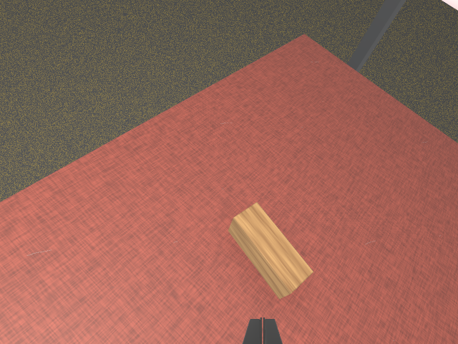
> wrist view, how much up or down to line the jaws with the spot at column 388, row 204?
It's 1.2 inches up.
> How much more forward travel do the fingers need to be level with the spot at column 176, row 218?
Approx. 9.1 inches.
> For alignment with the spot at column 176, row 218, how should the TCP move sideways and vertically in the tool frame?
You'd go 4.4 inches left and 0.8 inches up.
